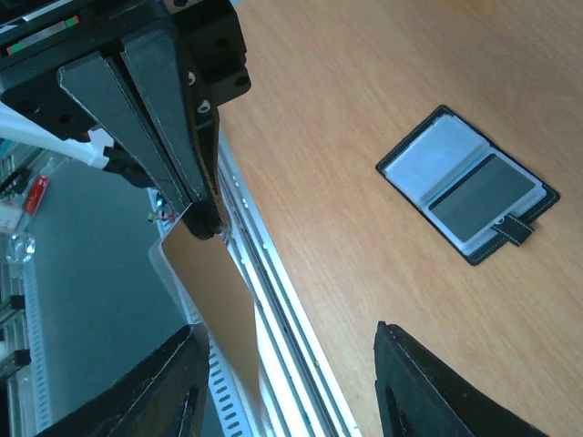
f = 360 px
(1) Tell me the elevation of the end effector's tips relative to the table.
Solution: The tips are 31.7 cm up.
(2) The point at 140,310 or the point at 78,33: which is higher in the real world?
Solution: It's the point at 78,33.
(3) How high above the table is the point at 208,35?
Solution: Its height is 30.5 cm.
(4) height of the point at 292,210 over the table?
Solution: Its height is 0.0 cm.
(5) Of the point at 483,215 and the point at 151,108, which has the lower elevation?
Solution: It's the point at 483,215.
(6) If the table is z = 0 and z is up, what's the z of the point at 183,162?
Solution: It's 31.4 cm up.
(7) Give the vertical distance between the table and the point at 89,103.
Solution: It's 33.8 cm up.
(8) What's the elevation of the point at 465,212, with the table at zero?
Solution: It's 1.7 cm up.
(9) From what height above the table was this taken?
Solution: The camera is at 40.6 cm.
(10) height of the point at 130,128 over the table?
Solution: It's 32.8 cm up.
